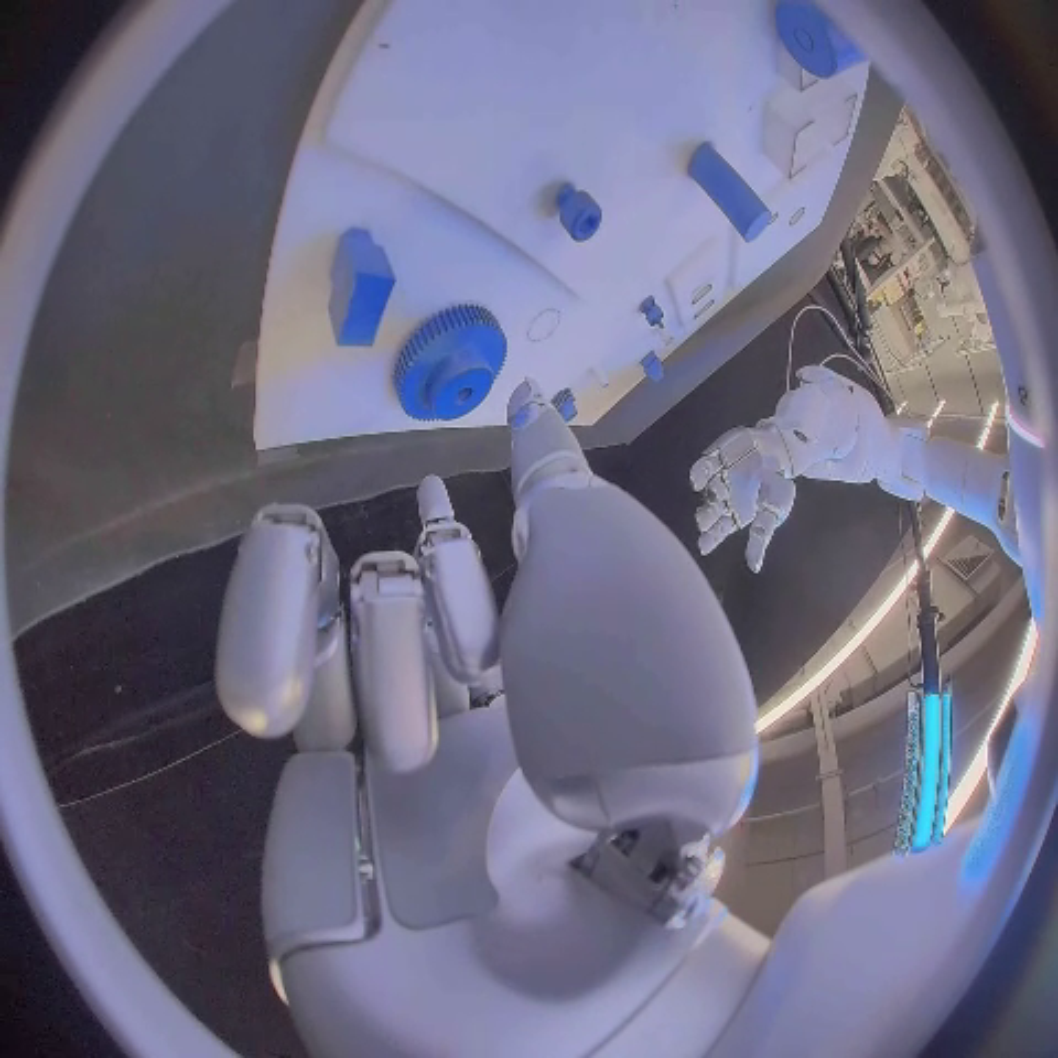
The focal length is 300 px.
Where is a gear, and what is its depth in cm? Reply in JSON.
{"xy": [450, 364], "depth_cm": 12.4}
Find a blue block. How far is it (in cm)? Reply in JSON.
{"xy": [362, 285], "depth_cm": 6.3}
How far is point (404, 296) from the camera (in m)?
0.10
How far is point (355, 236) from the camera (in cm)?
6.8
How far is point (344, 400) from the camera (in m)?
0.13
